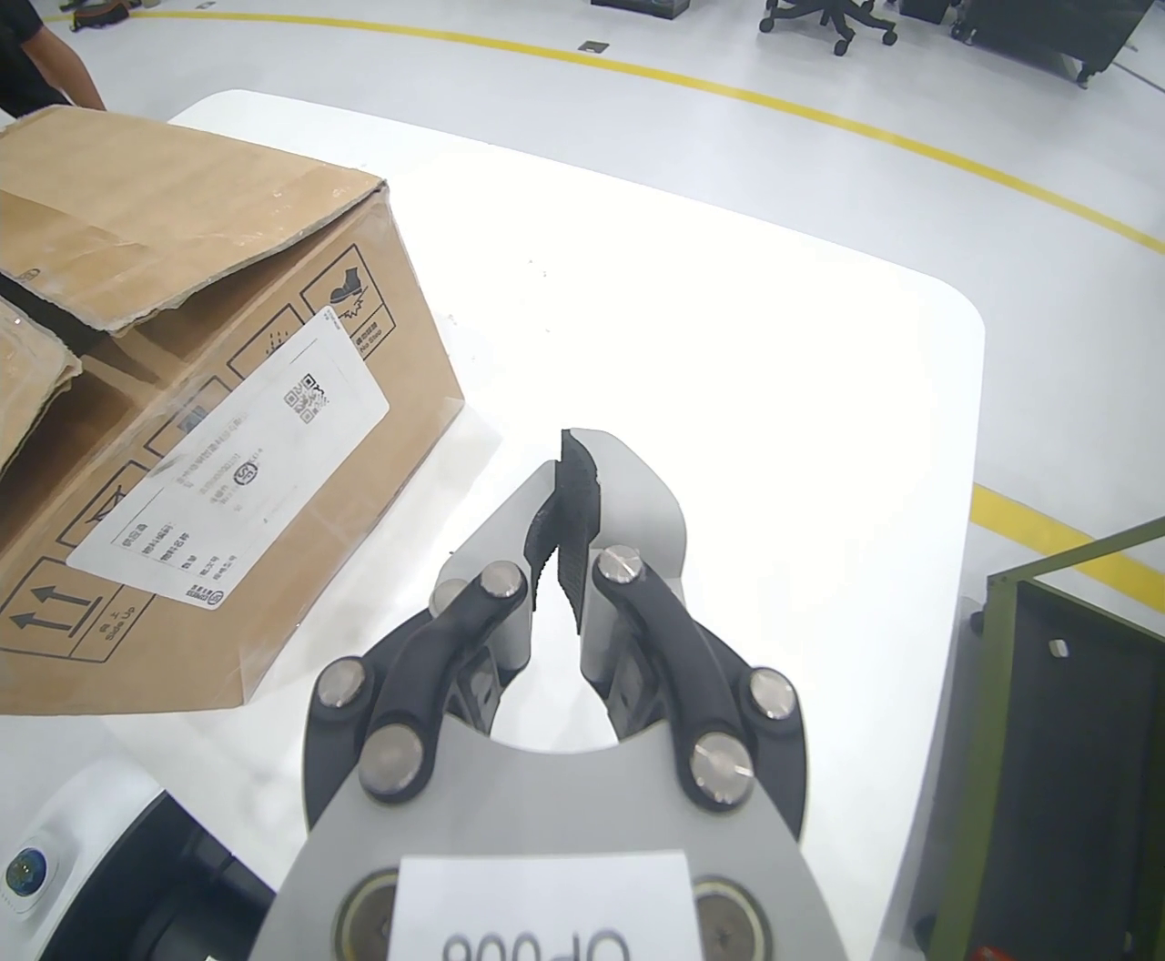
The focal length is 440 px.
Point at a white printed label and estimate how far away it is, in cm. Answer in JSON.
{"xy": [228, 473], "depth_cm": 17.5}
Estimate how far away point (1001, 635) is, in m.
0.678
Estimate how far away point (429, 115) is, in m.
1.647
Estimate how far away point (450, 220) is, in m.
0.415
